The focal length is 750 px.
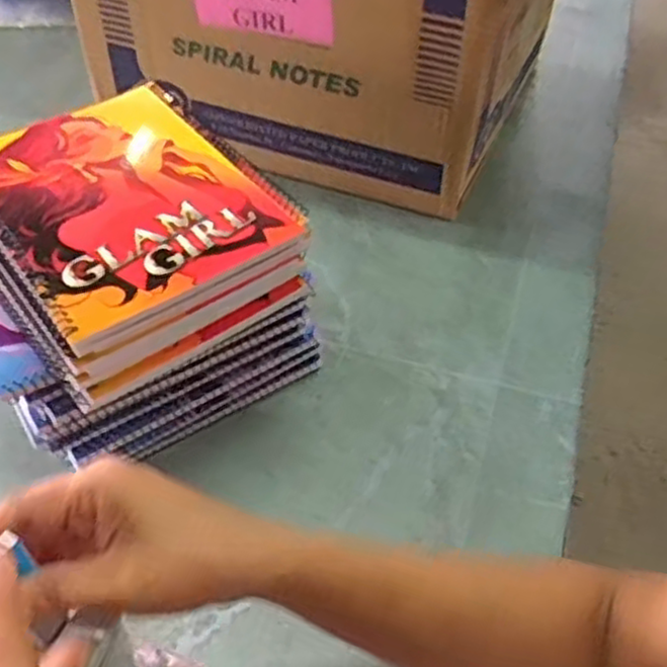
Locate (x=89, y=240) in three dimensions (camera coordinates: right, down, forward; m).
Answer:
(-0.139, -0.053, 0.425)

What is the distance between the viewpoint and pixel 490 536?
1.679 ft

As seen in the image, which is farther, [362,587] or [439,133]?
[439,133]

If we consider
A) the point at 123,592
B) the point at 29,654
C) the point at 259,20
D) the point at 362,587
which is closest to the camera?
the point at 29,654

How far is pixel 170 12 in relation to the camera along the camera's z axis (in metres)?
0.684

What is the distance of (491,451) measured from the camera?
54.9 cm

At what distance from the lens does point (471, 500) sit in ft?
1.710

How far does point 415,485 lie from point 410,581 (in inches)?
6.67

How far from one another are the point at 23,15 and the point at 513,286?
0.820 meters

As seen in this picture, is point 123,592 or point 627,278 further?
point 627,278

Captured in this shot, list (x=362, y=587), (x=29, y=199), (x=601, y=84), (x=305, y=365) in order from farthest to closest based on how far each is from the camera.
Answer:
(x=601, y=84), (x=305, y=365), (x=29, y=199), (x=362, y=587)

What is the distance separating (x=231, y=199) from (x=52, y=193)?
10.9cm

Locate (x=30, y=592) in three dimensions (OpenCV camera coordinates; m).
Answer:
(-0.120, 0.103, 0.299)

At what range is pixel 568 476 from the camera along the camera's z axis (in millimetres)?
539

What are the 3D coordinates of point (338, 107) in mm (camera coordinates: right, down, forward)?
(5, -207, 682)

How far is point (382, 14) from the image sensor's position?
59.5 centimetres

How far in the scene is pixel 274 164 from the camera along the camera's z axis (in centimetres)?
75.9

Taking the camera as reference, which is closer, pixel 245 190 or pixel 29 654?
pixel 29 654

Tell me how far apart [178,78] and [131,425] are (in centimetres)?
38.9

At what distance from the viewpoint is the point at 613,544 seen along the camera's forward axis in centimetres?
152.7

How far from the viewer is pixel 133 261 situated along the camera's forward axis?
415 mm

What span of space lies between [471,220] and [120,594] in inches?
20.51

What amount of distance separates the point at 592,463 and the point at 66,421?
1.384m
